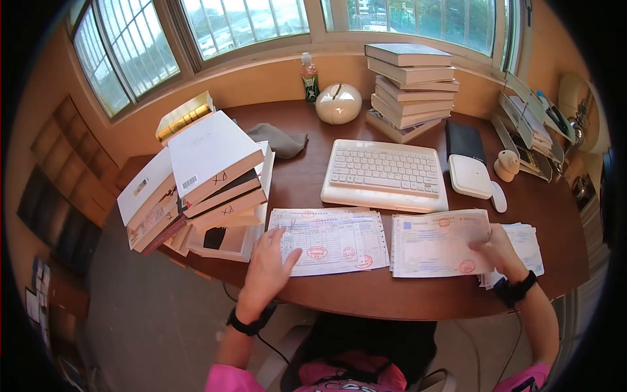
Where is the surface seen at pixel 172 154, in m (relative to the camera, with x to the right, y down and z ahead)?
(-0.295, -0.093, 0.349)

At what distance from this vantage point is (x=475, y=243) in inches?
11.61

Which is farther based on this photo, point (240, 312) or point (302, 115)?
point (302, 115)

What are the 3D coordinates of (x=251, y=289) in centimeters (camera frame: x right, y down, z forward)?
(-9.4, 14.7, 29.0)

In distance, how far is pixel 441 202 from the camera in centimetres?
41.9

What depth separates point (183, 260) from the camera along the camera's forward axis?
1.632 feet

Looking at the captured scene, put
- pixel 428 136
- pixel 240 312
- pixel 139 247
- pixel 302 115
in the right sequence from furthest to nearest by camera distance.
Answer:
pixel 302 115 > pixel 428 136 > pixel 139 247 > pixel 240 312

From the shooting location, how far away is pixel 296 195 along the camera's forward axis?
1.778ft

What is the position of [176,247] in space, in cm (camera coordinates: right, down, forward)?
(-35.5, 13.1, 43.7)

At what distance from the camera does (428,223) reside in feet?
1.309

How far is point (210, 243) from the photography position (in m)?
0.389

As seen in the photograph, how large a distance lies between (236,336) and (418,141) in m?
0.730

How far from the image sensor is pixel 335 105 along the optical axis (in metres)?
0.630

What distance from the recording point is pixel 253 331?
11.44 inches

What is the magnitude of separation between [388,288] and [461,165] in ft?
1.266

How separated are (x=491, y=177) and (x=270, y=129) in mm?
735

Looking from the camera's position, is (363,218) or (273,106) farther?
(273,106)

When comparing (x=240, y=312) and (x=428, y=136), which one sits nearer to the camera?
(x=240, y=312)

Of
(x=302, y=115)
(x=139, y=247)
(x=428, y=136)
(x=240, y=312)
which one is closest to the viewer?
(x=240, y=312)

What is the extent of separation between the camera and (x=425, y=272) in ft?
1.150

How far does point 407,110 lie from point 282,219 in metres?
0.463

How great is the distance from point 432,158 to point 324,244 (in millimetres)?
365

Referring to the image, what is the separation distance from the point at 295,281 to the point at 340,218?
0.576 ft
